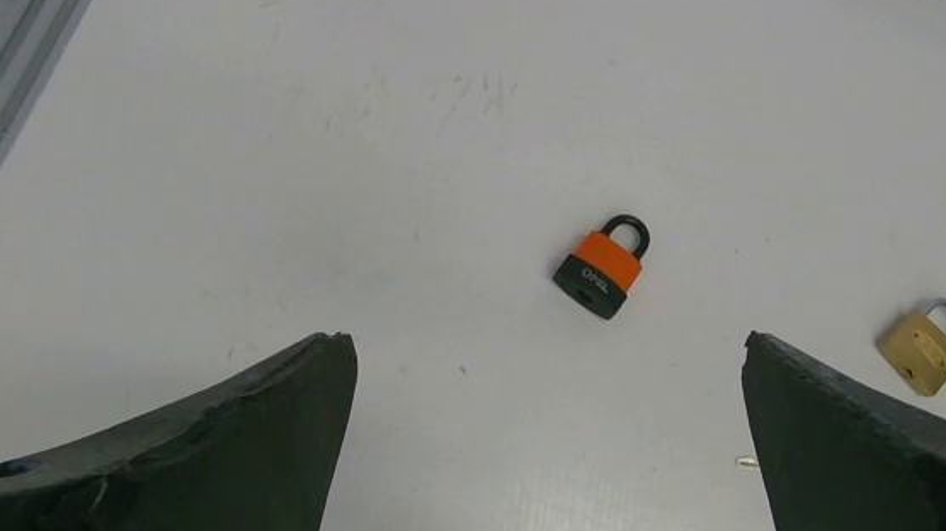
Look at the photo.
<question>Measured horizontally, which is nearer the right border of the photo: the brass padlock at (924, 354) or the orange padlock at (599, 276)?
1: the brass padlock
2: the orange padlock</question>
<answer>1: the brass padlock</answer>
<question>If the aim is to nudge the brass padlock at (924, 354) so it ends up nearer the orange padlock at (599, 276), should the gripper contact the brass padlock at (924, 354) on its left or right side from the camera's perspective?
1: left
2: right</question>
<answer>2: right</answer>
